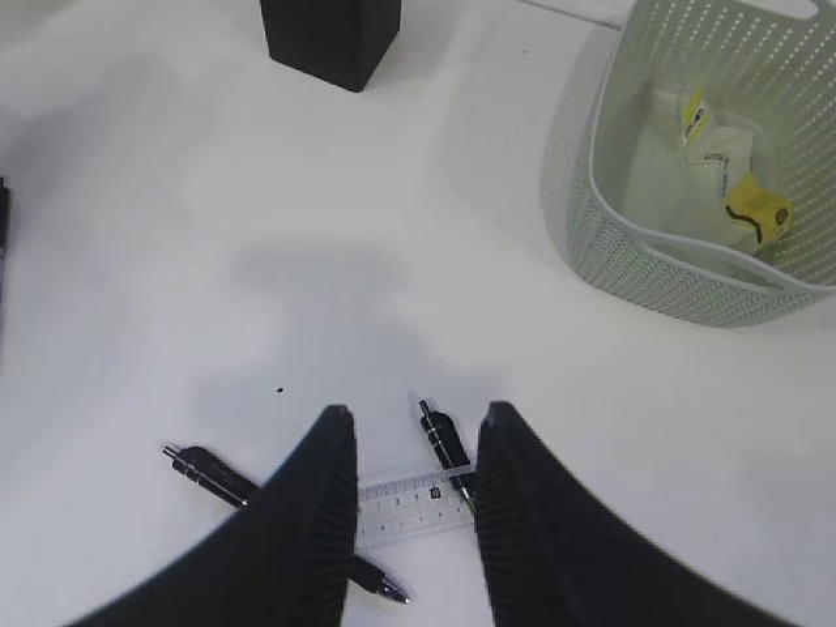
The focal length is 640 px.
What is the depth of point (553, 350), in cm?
38.3
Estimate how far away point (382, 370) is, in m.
0.371
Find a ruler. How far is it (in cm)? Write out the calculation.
Location: (410, 508)
Edge pixels: (409, 479), (421, 536)
Size in pixels = sqrt((421 - 409)^2 + (536 - 479)^2) = 58 px
Real size ≈ 2.9 cm
Distance from the camera = focal length * real size / size in pixels = 640 * 2.9 / 58 = 32.0 cm
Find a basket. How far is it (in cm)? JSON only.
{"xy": [764, 65], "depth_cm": 44.3}
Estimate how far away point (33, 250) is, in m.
0.391
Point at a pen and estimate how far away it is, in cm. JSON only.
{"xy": [199, 464], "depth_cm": 33.3}
